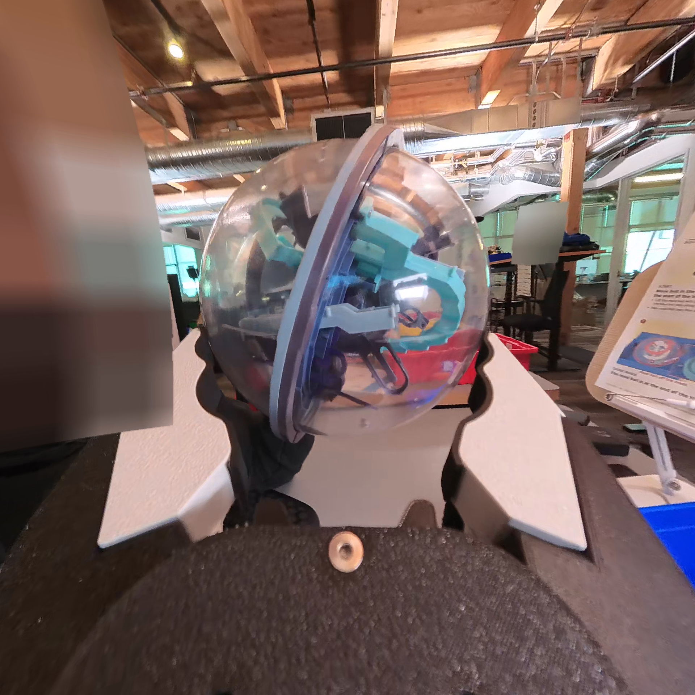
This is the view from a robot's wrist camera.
the spot at pixel (356, 25)/the spot at pixel (582, 367) farther from lens:
spot at pixel (582, 367)
the spot at pixel (439, 488)/the spot at pixel (666, 107) farther from lens:
spot at pixel (666, 107)
the spot at pixel (636, 438)/the spot at pixel (277, 141) farther from lens:
spot at pixel (277, 141)
camera depth of the spot at pixel (647, 175) (metres):
4.40
